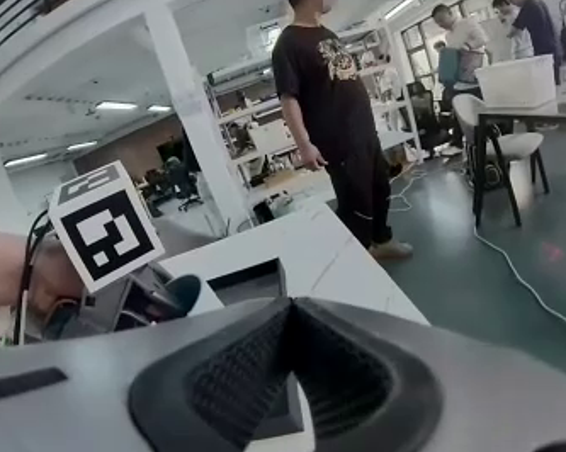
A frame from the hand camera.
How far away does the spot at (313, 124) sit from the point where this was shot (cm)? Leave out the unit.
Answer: 108.0
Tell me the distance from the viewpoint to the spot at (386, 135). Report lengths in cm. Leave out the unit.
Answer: 282.1
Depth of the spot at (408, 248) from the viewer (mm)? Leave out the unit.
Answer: 1532
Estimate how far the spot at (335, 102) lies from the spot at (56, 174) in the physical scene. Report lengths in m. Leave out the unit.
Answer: 6.516
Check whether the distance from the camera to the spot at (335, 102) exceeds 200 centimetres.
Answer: no
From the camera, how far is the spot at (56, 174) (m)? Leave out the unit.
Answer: 4.672
